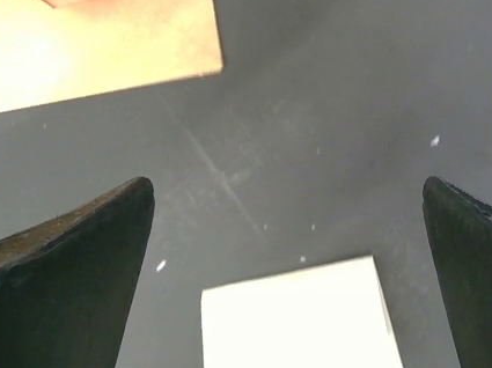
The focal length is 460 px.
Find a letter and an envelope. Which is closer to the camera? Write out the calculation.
Letter: at (299, 331), depth ~ 25.7 cm
Envelope: at (102, 19), depth ~ 29.2 cm
Comparison: 25.7 < 29.2
Closer to the camera: letter
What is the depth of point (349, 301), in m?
0.26
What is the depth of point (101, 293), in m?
0.11
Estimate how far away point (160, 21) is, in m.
0.29
